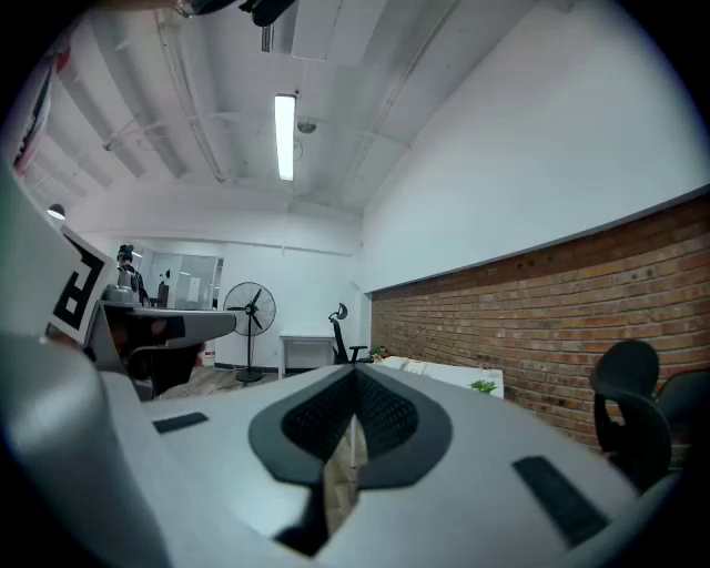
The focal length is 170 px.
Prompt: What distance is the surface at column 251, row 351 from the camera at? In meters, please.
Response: 2.271 m.

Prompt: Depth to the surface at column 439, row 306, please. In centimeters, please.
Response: 139.0 cm.

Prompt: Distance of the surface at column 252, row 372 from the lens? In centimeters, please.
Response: 212.3 cm.

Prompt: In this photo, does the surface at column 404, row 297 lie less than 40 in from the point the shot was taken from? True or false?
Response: False.

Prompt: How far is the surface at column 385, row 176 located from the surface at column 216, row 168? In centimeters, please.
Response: 295.1 cm.

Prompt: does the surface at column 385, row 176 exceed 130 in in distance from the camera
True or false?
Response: False.

